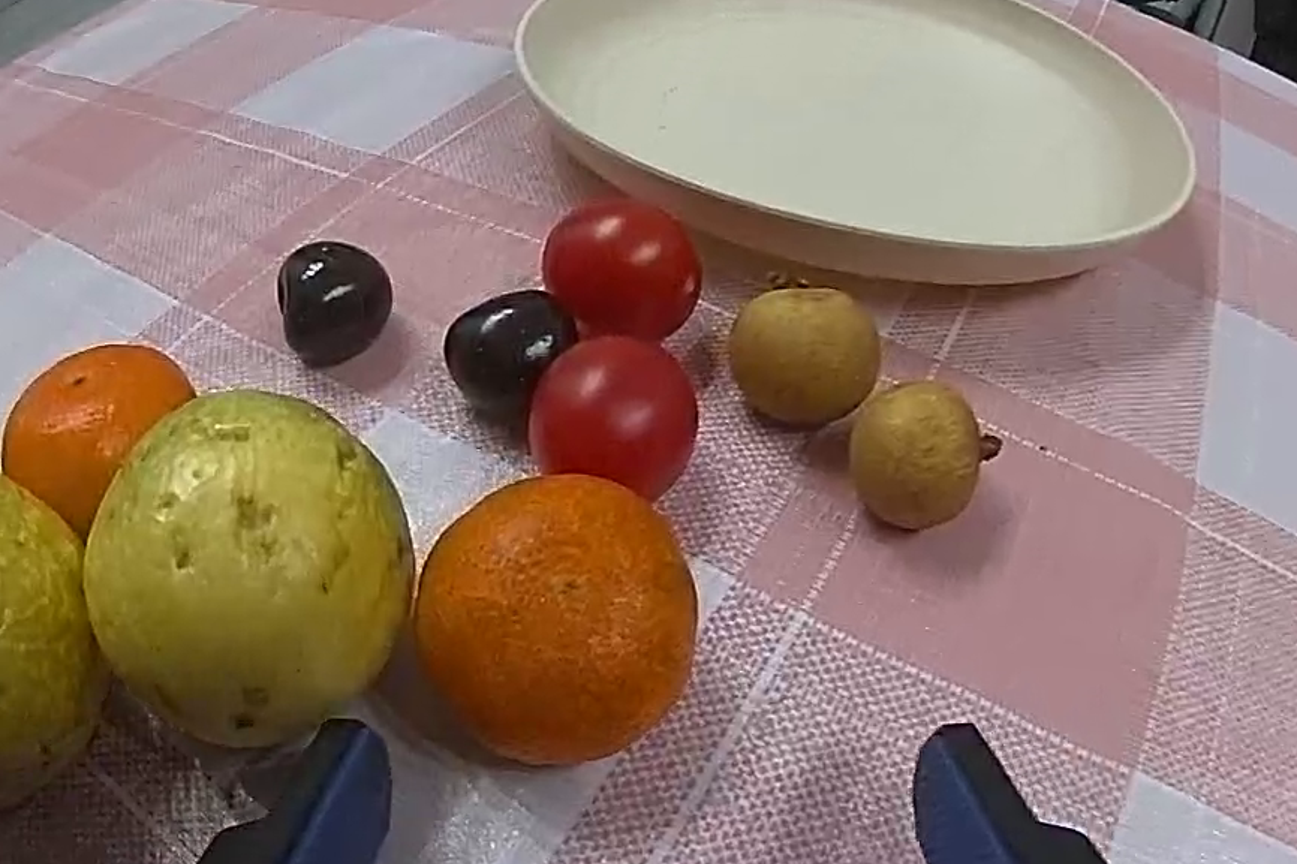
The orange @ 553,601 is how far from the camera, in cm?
It's about 10.9 cm away.
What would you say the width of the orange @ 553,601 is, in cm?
About 3.6 cm.
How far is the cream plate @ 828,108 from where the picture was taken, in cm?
Roughly 24.5 cm.
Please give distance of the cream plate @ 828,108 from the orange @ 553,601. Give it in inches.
Somewhere around 7.7 in.
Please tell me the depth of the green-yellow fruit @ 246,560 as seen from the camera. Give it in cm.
About 10.0 cm from the camera.
